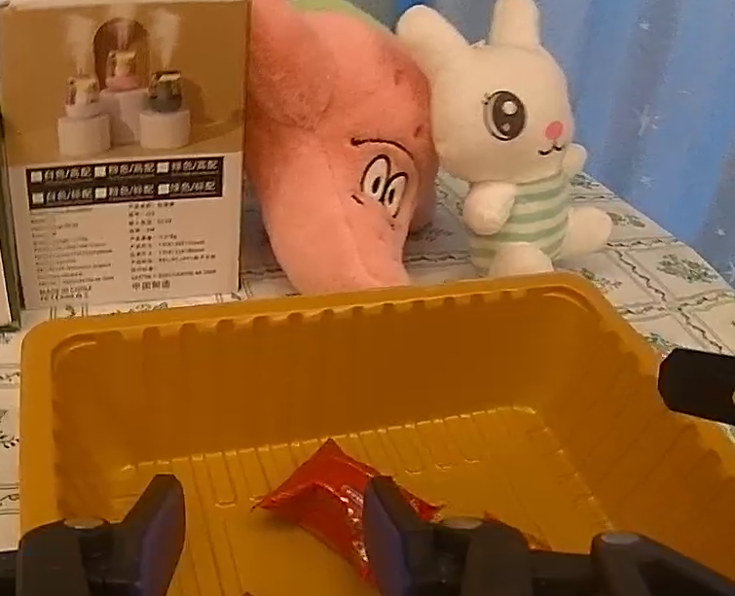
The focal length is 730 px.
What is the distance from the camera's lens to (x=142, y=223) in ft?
1.30

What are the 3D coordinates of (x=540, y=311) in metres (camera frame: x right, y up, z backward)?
(0.086, -0.006, -0.355)

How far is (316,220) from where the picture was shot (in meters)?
0.41

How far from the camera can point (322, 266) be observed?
40.4 centimetres

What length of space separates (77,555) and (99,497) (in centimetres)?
20.0

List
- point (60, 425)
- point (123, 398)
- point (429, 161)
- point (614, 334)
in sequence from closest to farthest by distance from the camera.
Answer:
point (60, 425) < point (123, 398) < point (614, 334) < point (429, 161)

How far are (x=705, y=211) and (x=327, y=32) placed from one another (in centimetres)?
59.4

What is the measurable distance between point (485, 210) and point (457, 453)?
162 millimetres

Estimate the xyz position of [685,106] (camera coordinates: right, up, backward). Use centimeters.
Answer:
(35.8, 21.2, -73.6)

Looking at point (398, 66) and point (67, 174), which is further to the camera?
point (398, 66)

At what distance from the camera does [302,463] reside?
1.057 ft

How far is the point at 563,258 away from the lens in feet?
1.73

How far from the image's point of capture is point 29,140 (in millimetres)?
348

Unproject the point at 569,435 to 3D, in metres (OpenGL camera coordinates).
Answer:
(0.102, -0.067, -0.350)

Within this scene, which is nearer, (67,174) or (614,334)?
(614,334)

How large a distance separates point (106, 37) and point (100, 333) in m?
0.16

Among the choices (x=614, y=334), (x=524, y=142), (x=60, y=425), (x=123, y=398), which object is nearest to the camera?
(x=60, y=425)

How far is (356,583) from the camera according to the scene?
0.27m

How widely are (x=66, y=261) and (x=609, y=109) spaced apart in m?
0.58

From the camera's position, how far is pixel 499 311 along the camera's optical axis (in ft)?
1.13

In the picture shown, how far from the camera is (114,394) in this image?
0.29 meters

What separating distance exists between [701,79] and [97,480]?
2.381 ft

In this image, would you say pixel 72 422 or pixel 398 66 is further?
pixel 398 66
